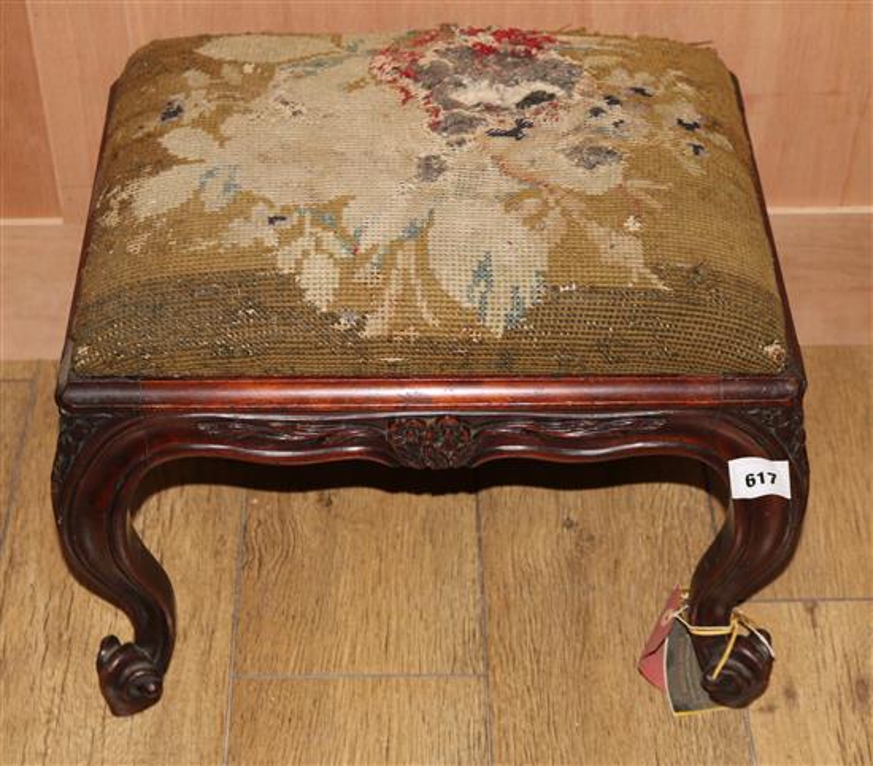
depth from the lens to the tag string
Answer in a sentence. I'd estimate 5.6 ft.
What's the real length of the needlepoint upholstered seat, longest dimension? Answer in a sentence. It's 1.5 ft long.
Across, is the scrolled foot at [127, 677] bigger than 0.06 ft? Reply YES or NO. YES
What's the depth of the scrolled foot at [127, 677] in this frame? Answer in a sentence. That's 5.6 ft.
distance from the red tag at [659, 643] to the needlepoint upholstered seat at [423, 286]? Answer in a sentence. That's roughly 1.2 ft.
